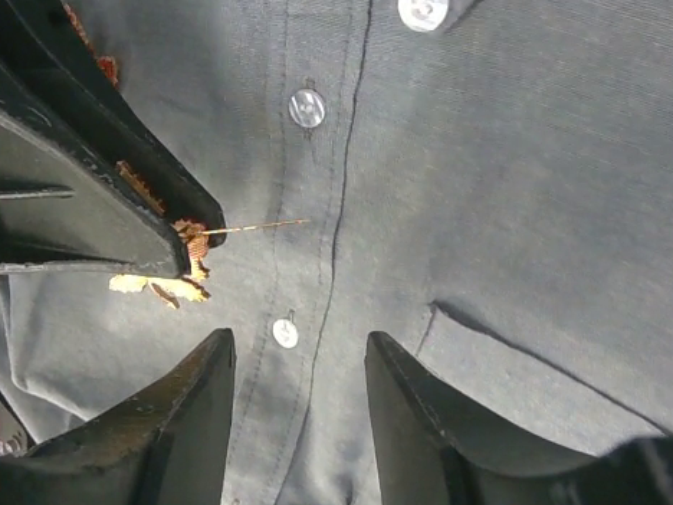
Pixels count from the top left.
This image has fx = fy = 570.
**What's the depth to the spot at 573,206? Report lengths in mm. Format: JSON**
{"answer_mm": 140}

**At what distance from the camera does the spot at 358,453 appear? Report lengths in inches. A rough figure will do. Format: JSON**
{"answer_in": 8}

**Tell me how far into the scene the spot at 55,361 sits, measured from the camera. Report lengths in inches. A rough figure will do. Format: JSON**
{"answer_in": 11}

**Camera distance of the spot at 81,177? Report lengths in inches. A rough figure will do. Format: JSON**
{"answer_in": 6}

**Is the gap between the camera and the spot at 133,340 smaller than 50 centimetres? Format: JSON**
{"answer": true}

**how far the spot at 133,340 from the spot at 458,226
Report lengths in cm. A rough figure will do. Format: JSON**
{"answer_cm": 18}

